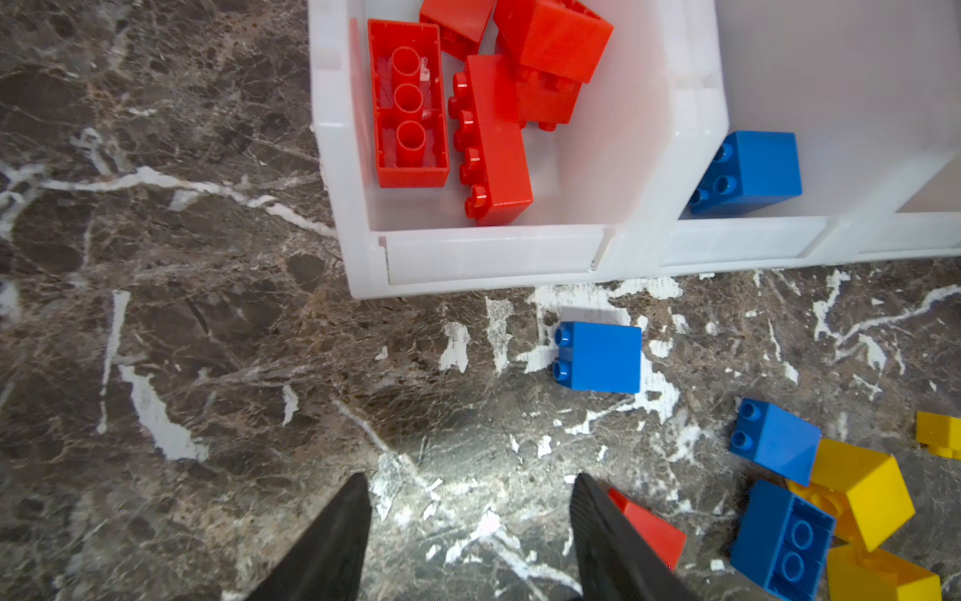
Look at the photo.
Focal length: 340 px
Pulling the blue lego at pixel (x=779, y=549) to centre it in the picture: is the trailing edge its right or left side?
right
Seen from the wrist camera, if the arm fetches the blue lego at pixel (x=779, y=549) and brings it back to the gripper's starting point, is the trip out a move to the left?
no
